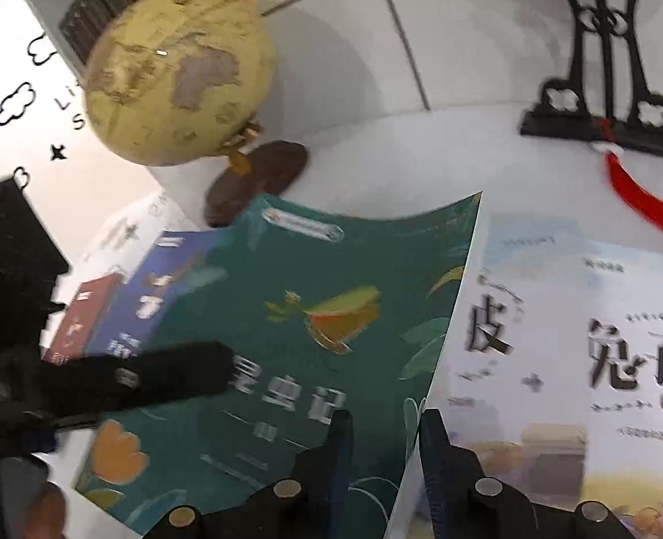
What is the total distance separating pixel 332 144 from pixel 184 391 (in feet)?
1.07

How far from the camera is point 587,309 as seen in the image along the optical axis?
133mm

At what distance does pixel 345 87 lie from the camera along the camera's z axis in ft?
1.20

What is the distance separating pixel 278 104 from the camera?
40.6cm

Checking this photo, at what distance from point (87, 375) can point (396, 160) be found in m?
0.28

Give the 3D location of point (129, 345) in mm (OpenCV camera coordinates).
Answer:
(-194, 62, 286)

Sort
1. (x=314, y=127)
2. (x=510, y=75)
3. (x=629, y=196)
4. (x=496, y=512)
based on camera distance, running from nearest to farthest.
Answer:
(x=496, y=512)
(x=629, y=196)
(x=510, y=75)
(x=314, y=127)

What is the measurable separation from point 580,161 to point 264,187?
286 millimetres

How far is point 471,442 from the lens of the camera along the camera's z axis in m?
0.12

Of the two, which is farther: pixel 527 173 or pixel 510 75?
pixel 510 75

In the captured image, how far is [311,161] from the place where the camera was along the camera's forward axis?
37.0 centimetres

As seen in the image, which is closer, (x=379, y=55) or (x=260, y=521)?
(x=260, y=521)

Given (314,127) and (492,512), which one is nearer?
(492,512)

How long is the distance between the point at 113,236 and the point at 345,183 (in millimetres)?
540

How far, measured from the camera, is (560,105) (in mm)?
230

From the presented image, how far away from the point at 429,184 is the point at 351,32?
7.97 inches

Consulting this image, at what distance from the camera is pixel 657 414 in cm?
8.6

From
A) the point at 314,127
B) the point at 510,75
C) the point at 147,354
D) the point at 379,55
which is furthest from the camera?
the point at 314,127

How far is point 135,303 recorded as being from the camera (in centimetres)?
33.0

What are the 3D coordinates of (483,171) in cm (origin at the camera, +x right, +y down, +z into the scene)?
(11.2, -7.9, 24.1)

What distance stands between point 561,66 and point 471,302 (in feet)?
0.91

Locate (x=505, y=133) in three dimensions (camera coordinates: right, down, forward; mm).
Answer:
(147, -128, 267)

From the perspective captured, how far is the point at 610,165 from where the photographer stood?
0.609 feet
